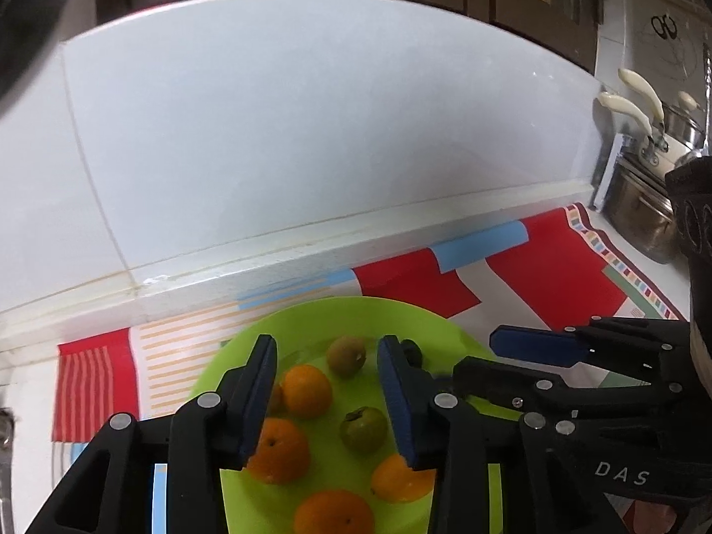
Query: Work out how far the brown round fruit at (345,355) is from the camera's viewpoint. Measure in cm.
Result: 20.0 cm
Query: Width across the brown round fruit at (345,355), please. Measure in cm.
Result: 2.7 cm
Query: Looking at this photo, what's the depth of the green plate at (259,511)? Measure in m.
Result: 0.128 m
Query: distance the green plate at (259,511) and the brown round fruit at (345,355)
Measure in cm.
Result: 11.7 cm
